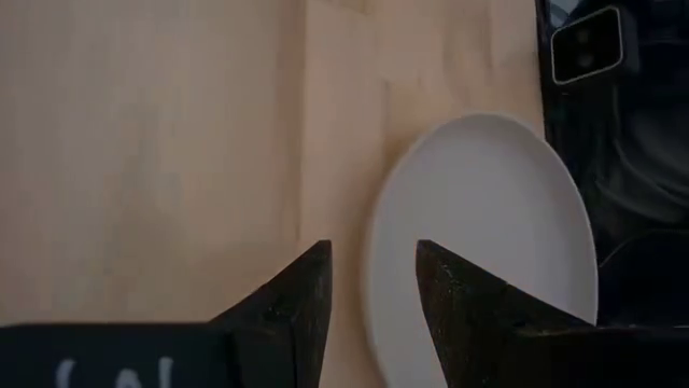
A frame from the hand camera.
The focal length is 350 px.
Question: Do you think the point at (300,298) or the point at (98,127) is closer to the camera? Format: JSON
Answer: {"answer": "point at (300,298)"}

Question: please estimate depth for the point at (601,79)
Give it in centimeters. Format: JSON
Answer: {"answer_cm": 24.1}

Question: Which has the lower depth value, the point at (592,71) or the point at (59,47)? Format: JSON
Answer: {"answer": "point at (59,47)"}

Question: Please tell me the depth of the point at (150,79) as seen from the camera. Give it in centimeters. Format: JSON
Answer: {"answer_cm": 12.9}

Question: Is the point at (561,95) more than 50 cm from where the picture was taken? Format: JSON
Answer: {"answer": false}

